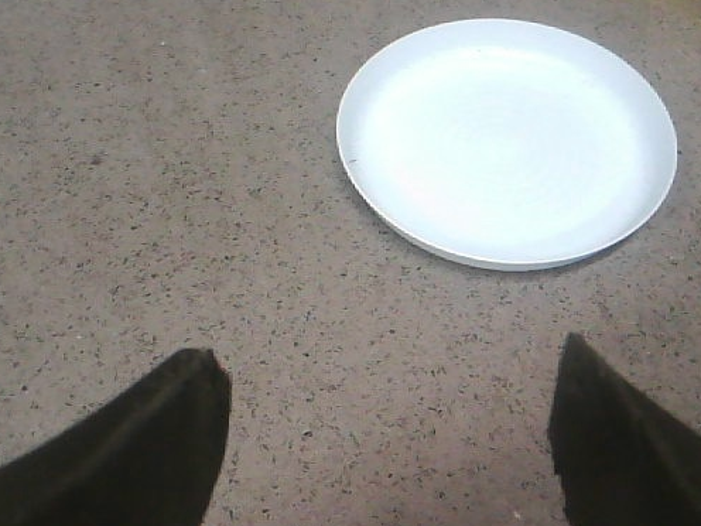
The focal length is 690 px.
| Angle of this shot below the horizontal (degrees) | 56° |
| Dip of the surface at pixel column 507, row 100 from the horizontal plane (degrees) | 0° |
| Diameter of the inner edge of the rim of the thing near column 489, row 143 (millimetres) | 174 mm |
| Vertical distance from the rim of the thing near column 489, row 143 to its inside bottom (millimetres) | 16 mm |
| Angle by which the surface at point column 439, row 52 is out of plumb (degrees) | 55° |
